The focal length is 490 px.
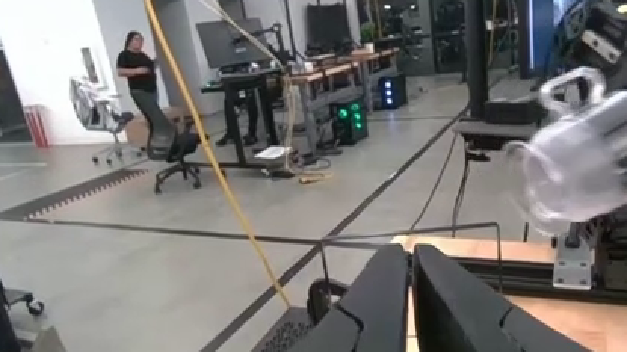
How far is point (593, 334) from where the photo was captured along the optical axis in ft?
1.927

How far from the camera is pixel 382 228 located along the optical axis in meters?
3.290

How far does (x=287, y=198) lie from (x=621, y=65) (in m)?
3.947

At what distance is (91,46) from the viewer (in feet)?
20.404

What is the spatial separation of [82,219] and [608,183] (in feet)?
15.854

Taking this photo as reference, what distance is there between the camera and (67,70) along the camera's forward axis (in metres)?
6.439

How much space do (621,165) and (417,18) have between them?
632.3 cm

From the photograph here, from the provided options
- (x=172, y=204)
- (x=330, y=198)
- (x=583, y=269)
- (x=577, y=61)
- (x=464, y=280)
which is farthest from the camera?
(x=172, y=204)

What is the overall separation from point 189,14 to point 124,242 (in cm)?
321.4

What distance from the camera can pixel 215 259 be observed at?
335.3 centimetres

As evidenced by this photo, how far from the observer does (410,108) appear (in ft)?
21.157

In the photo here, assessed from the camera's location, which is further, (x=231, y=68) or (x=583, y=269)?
(x=231, y=68)

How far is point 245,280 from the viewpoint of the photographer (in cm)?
298.6

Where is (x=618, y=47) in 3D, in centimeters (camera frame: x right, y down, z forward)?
(25.3, -10.7, 38.0)

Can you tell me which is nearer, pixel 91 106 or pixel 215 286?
pixel 215 286

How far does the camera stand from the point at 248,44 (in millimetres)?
5315

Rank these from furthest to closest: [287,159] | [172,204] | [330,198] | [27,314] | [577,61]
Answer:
[287,159], [172,204], [330,198], [27,314], [577,61]

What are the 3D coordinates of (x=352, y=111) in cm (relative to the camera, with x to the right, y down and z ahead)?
(47.6, -76.1, 575.9)

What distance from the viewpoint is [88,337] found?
2.632 m

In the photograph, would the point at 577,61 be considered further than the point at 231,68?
No

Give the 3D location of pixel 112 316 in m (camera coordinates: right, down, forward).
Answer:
(-1.107, 0.784, 2.823)

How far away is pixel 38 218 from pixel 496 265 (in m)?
4.970

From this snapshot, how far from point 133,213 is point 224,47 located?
6.303 ft
